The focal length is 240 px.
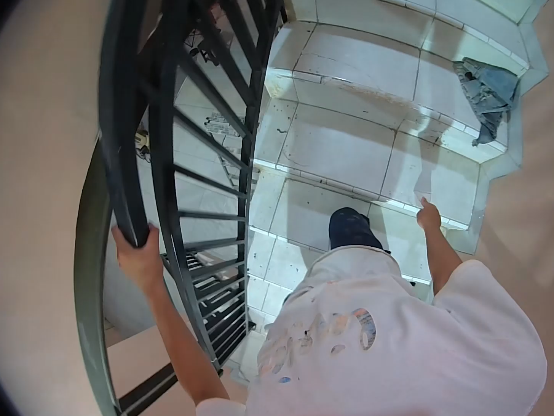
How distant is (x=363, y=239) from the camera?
60.2cm

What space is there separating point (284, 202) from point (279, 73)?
555 mm

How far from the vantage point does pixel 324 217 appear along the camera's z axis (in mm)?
1014

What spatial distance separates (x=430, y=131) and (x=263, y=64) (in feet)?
1.993

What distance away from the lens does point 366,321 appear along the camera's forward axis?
239 mm

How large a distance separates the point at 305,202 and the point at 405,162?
0.458 metres

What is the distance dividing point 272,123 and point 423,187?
63.2 centimetres

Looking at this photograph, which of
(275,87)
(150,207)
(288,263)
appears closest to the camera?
(150,207)

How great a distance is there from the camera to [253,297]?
4.660 ft

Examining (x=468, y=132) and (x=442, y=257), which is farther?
(x=468, y=132)

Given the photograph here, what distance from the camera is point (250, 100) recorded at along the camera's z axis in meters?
0.655

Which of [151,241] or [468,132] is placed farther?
[468,132]

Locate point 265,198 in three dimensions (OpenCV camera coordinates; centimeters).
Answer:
(-5.1, -4.2, 108.0)

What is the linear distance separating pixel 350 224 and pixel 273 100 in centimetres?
58.6

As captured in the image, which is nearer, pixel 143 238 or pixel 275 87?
pixel 143 238

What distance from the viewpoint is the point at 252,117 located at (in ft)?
2.297

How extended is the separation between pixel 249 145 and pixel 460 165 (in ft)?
2.610

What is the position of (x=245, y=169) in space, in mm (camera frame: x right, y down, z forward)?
(-110, -128, 786)

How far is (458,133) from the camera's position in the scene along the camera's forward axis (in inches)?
22.64

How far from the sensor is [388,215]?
3.060 feet

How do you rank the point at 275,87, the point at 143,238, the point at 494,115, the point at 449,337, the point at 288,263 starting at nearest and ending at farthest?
the point at 449,337 → the point at 143,238 → the point at 494,115 → the point at 275,87 → the point at 288,263

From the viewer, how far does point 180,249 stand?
52.1 centimetres

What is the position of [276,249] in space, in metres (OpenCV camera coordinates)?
(-0.002, 0.218, 1.230)
